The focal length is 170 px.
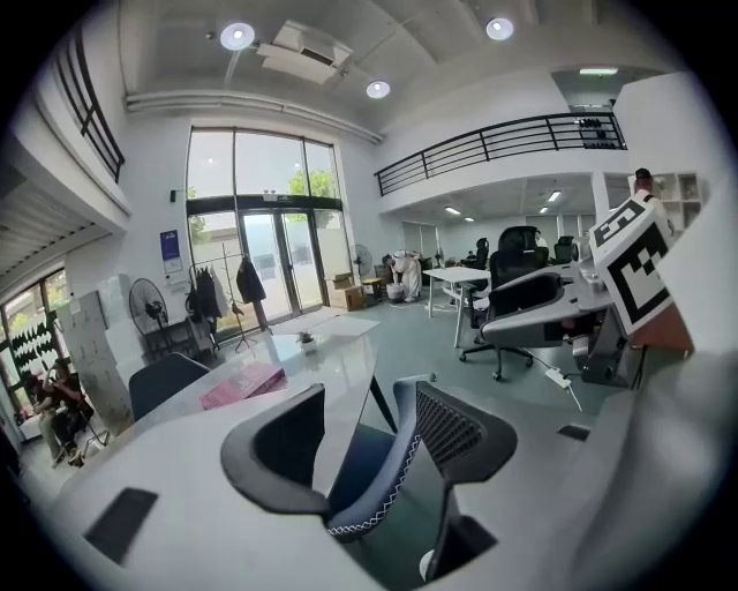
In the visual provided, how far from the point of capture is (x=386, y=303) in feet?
13.156

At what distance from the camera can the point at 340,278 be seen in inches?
159.62

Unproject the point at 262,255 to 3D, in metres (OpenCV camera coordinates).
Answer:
(-2.211, -0.918, 3.231)

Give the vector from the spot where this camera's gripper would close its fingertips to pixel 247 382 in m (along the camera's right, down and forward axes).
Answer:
(-0.388, 0.204, 0.340)

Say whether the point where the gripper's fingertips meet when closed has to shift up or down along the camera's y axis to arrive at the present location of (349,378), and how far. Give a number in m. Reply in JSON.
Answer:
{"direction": "down", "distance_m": 0.178}

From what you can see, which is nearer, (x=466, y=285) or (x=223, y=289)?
(x=466, y=285)

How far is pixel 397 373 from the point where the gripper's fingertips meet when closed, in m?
1.598

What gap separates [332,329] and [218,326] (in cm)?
218.1

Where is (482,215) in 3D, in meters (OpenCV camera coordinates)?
(4.164, -3.119, 5.397)

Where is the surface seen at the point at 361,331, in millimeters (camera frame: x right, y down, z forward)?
(-115, 474, 2559)

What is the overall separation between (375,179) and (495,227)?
179.87 inches

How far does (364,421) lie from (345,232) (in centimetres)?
436.1

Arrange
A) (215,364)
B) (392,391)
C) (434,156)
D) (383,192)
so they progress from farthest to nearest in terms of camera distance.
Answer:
(383,192) → (434,156) → (215,364) → (392,391)

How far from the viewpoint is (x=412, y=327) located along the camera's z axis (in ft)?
8.269

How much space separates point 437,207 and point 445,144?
2068 mm

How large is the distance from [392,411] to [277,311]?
329.5cm

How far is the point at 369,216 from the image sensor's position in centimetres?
461.4

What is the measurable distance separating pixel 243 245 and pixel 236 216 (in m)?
0.590

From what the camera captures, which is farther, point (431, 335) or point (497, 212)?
point (497, 212)

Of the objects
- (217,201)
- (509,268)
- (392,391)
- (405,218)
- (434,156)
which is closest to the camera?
(509,268)

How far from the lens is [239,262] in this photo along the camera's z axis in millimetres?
2841

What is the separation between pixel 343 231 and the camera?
175.84 inches

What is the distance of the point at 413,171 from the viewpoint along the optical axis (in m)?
3.951

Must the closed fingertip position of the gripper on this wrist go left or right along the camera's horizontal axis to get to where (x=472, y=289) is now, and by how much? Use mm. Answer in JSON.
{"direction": "right", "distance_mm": 877}

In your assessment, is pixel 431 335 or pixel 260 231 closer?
pixel 431 335

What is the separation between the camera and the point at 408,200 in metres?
4.283

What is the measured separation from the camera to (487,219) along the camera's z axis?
17.724 ft
